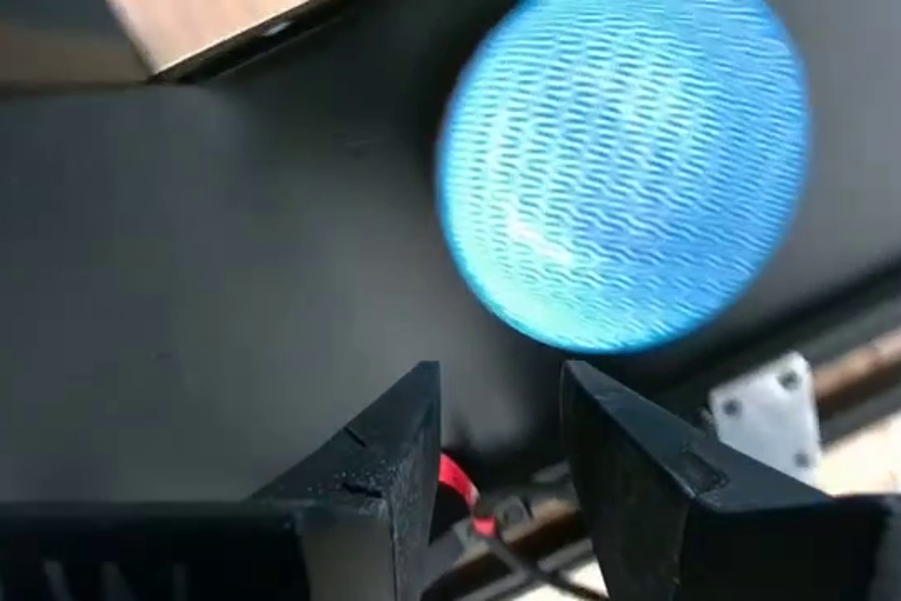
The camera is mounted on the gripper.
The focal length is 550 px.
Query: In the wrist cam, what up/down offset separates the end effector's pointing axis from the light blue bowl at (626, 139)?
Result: 1.7 inches up.
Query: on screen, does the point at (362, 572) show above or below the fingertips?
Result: Below.
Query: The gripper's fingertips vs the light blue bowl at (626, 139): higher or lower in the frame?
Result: Lower.
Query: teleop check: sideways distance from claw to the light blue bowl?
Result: 1.5 inches to the right.
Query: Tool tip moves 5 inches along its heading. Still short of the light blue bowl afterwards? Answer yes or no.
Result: No.
